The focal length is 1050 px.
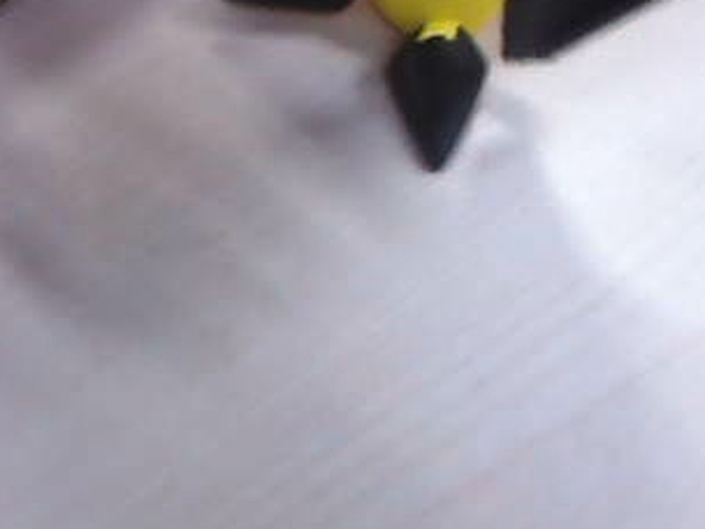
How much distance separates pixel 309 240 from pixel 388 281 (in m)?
0.017

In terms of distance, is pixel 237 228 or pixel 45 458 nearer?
pixel 45 458

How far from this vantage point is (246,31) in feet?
0.757

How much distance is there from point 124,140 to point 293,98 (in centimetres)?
3.7

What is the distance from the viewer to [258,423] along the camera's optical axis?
17.7 centimetres

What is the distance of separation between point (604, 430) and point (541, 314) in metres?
0.023

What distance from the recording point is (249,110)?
21.7 centimetres

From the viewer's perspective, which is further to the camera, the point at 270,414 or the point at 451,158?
the point at 451,158

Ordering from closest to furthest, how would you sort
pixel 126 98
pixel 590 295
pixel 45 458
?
pixel 45 458, pixel 590 295, pixel 126 98

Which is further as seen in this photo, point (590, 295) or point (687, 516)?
point (590, 295)

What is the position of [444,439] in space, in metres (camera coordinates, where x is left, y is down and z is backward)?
(-0.015, 0.029, -0.177)

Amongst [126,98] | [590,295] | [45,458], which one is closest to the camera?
[45,458]

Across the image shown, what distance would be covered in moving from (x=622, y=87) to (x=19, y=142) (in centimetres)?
12.7

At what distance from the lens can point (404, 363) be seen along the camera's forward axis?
18.5cm

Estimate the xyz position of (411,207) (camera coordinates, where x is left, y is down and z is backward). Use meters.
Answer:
(-0.011, -0.011, -0.204)

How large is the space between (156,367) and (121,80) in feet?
0.232

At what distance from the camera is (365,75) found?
0.734 feet

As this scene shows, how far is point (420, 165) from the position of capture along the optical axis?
0.210 meters

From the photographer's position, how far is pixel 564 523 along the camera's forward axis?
170 mm

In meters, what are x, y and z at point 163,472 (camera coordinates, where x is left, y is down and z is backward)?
(0.030, 0.033, -0.172)

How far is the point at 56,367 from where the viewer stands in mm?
181

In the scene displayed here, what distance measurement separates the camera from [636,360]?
0.187m
